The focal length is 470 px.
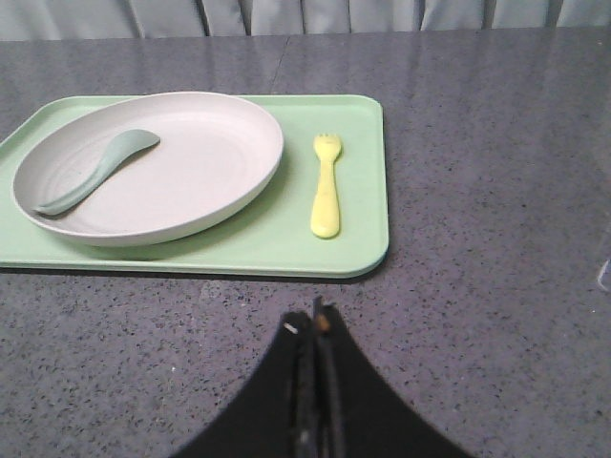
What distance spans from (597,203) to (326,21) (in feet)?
1.580

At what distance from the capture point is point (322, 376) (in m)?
0.085

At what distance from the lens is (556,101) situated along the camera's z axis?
0.499m

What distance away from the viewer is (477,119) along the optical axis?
48.0 cm

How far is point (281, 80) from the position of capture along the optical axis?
1.925 ft

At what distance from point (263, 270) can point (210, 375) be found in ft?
0.247

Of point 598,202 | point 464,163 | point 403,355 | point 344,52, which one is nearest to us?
point 403,355

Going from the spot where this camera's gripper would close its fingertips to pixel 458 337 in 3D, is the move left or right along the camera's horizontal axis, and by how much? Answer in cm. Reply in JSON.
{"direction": "right", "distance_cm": 9.0}

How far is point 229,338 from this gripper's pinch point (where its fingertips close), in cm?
18.5

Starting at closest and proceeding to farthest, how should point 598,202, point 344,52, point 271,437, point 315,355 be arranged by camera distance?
point 271,437 < point 315,355 < point 598,202 < point 344,52

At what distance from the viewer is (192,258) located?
34.4cm

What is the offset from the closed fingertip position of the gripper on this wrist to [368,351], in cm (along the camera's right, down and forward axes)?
(3.6, 4.7, 16.1)

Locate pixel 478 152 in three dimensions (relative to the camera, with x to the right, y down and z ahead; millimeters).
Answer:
(162, -60, 433)

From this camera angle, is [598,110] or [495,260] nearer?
[495,260]

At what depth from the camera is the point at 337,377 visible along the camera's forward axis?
0.269 feet

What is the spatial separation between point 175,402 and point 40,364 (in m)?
0.091

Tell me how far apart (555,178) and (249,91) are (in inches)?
13.70

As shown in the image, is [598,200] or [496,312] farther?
[598,200]

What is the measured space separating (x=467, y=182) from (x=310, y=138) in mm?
156

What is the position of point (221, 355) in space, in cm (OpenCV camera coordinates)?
(-4.9, 8.2, 28.1)

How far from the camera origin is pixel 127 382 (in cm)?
27.1

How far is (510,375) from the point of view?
0.260 metres

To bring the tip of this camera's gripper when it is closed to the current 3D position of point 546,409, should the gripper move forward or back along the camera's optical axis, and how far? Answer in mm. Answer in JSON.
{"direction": "forward", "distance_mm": 128}

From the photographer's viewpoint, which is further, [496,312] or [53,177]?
[53,177]

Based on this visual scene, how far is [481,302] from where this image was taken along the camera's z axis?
300mm

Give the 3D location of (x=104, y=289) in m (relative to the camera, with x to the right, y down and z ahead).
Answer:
(-0.137, 0.050, 0.329)

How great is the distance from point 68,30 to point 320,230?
63.8cm
